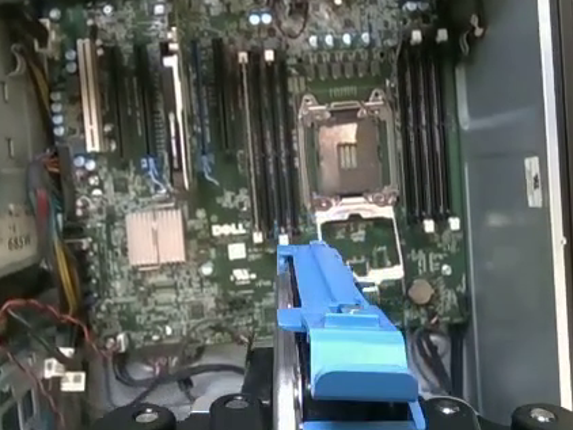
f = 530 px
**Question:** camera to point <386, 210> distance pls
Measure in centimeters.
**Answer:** Roughly 42.6 cm.

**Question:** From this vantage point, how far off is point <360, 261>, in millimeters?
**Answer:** Roughly 434 mm.

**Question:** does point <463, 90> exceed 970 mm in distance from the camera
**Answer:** No.

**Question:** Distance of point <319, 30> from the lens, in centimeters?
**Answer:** Roughly 41.8 cm.

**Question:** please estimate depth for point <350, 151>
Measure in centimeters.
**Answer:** Roughly 42.6 cm.

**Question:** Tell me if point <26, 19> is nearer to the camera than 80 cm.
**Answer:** Yes.

